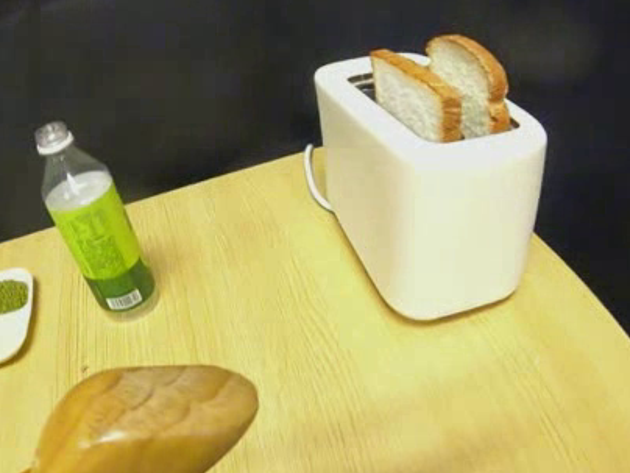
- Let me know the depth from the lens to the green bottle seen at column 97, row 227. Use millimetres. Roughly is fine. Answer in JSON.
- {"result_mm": 377}
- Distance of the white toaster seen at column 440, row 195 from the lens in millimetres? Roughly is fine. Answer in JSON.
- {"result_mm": 324}
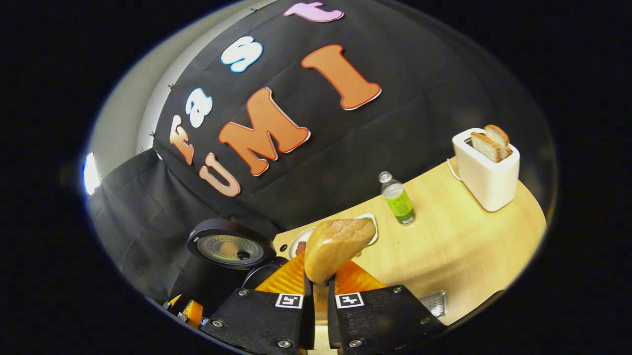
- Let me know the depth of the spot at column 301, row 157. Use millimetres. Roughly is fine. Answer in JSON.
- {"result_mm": 653}
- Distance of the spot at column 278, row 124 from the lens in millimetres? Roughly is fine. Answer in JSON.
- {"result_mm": 584}
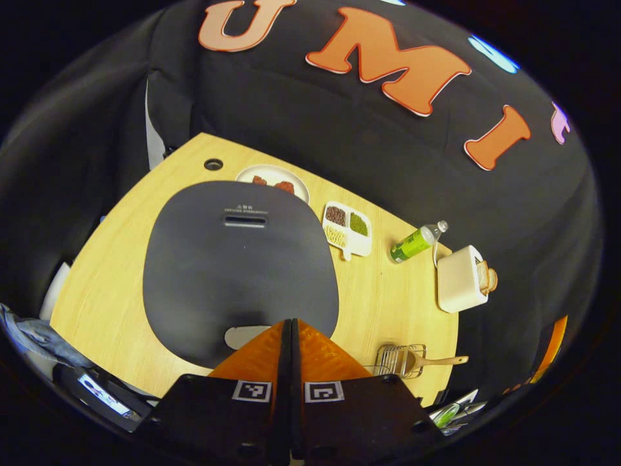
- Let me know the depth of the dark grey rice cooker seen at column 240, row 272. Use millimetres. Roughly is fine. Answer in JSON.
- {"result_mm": 198}
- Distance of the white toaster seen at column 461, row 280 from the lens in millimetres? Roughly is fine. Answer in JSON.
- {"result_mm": 529}
